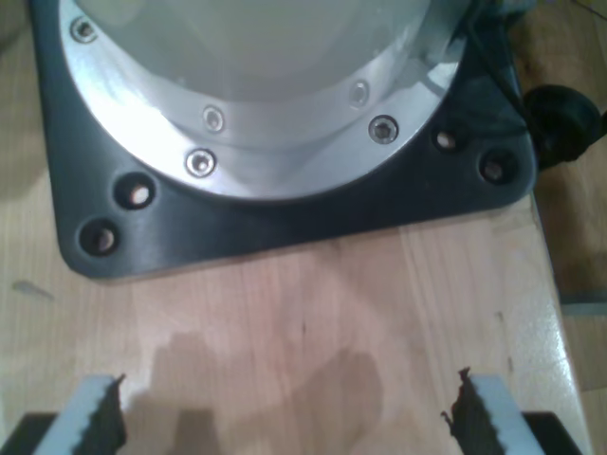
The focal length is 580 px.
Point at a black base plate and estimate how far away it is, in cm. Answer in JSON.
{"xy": [186, 227], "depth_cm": 17.6}
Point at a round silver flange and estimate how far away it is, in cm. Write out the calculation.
Pixel: (270, 156)
Edges: (79, 91), (421, 128)
Apparent size = √((421 - 79)² + (128 - 91)²) = 344 px
Physical size ≈ 10.1 cm
Distance from the camera = focal length × physical size / apparent size = 580 × 10.1 / 344 = 17.0 cm
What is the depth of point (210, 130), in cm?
16.4
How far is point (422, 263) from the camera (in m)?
0.18
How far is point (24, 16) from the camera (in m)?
0.19
